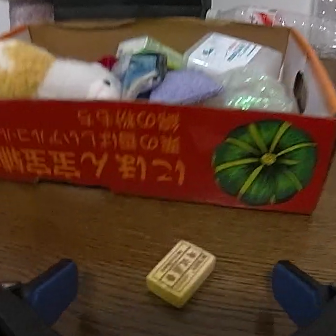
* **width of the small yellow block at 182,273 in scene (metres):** 0.024
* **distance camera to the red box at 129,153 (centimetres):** 20.9
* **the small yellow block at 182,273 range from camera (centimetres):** 17.1
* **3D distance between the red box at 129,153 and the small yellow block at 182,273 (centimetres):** 8.0
